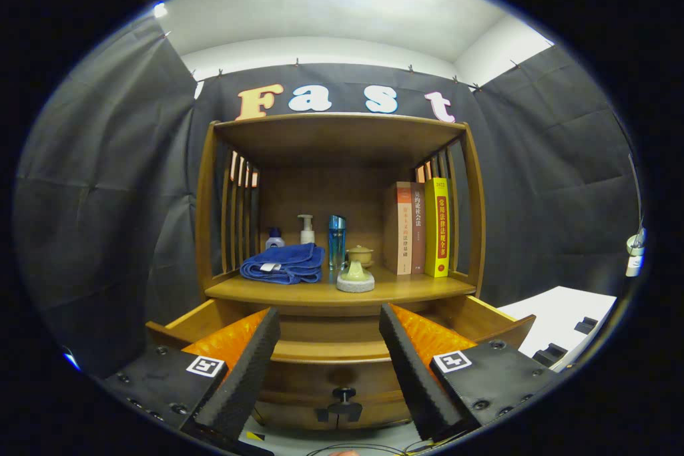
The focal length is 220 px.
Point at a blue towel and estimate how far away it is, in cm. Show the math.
Pixel: (299, 258)
Opposite edges: (240, 267), (322, 262)
Span in the image = sqrt((322 - 240)^2 + (267 - 262)^2) = 82 px
Real span: about 20.8 cm
Depth = focal length * real span / span in the image = 220 * 20.8 / 82 = 55.8 cm
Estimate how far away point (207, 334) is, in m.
0.339
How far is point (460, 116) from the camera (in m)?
1.182
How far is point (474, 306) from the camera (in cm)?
33.6
